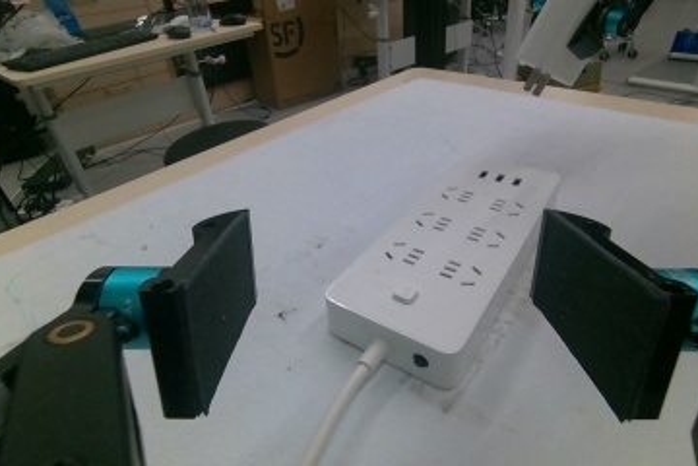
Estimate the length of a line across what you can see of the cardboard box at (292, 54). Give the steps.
Actual size ≈ 58.7 cm
Edges: (249, 54), (338, 54)
Size in the image = 338 - 249 = 89 px
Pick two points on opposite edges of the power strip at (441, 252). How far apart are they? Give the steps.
Actual size ≈ 8.8 cm
Edges: (393, 226), (509, 290)
Size in the image = √((509 - 393)² + (290 - 226)²) = 132 px
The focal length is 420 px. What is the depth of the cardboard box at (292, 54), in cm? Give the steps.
Depth = focal length × actual size / size in the image = 420 × 58.7 / 89 = 277.0 cm
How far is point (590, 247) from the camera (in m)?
0.09
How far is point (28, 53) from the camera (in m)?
1.27
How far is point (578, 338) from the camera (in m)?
0.09
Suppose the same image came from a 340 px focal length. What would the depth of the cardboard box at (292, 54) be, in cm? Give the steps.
Depth = focal length × actual size / size in the image = 340 × 58.7 / 89 = 224.2 cm
